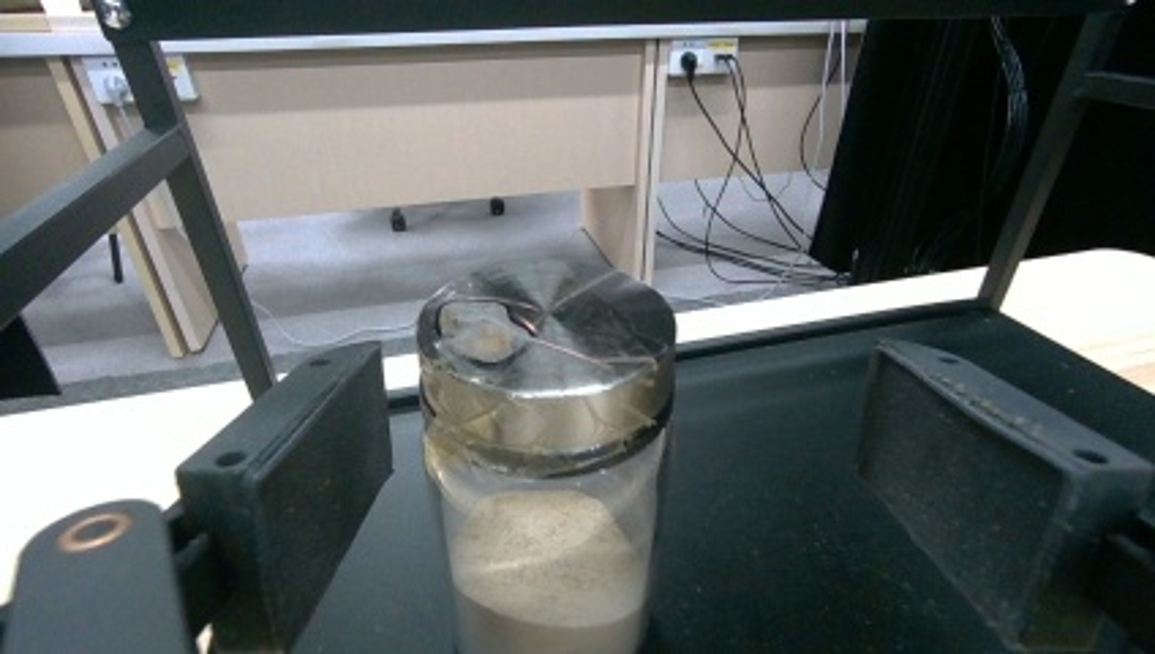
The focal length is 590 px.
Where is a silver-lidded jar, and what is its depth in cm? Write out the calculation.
Position in the image: (543, 333)
Endpoints: (426, 457), (663, 457)
Size in the image = 663 - 426 = 237 px
True size ≈ 5.0 cm
Depth = focal length · true size / size in the image = 590 · 5.0 / 237 = 12.4 cm
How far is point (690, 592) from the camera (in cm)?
18.8
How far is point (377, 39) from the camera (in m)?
1.207
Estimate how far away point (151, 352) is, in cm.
145.0
